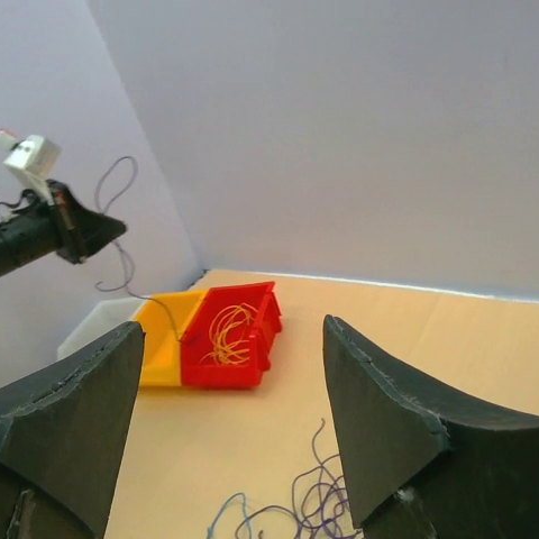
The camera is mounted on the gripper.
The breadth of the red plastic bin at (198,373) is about 14.0 cm.
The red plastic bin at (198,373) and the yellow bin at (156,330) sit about 18.2 cm from each other.
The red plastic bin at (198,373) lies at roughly 64.3 cm from the camera.
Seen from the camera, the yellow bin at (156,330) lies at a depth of 79.5 cm.
